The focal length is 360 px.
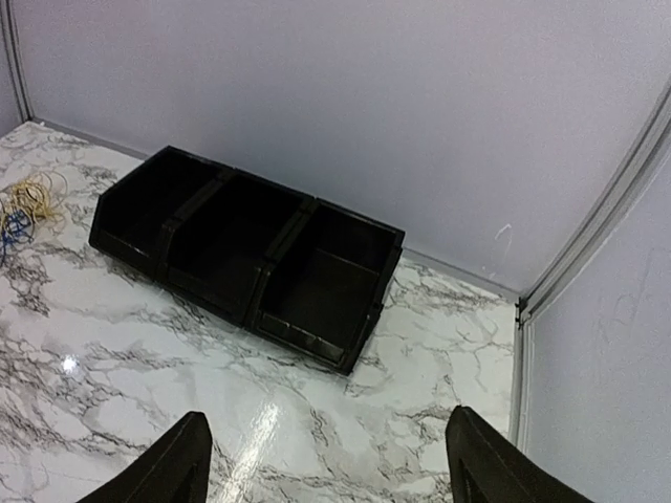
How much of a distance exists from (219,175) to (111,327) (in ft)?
0.76

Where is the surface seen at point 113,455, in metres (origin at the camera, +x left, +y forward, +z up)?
(0.203, 0.264, -0.196)

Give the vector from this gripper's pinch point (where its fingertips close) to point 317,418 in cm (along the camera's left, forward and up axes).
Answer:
(1.1, 24.1, -11.8)

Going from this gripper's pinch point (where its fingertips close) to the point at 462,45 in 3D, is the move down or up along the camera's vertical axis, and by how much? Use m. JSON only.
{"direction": "up", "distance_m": 0.274}

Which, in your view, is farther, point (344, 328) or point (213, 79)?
point (213, 79)

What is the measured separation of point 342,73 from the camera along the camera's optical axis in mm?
407

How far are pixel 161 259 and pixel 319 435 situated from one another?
25.1cm

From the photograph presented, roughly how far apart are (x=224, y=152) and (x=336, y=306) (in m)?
0.30

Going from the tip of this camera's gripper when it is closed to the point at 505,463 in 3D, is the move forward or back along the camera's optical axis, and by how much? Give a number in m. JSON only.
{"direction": "back", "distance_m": 0.031}

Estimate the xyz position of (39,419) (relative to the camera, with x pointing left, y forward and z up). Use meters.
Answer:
(0.297, 0.262, -0.176)

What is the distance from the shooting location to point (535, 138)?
0.37 metres

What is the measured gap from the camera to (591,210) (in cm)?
38.8

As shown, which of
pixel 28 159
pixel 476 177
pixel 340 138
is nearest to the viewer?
pixel 476 177

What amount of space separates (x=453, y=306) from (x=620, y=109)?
334mm

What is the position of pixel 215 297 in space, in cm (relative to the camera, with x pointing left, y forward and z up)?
(11.8, 36.9, -5.1)

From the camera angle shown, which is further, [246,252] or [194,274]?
[246,252]

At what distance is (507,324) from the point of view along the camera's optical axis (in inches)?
17.97

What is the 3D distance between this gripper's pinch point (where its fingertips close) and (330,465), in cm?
25.9

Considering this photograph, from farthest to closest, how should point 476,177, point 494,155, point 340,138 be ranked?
point 340,138
point 476,177
point 494,155

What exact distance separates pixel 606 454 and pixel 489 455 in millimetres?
309

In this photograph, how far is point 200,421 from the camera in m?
0.09

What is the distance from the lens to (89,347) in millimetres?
334

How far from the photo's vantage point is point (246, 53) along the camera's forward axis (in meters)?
0.43

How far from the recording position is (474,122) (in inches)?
15.21

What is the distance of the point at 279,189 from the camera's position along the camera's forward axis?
449 mm

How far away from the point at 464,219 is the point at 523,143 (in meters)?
0.14

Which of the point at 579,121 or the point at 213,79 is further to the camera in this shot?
the point at 213,79
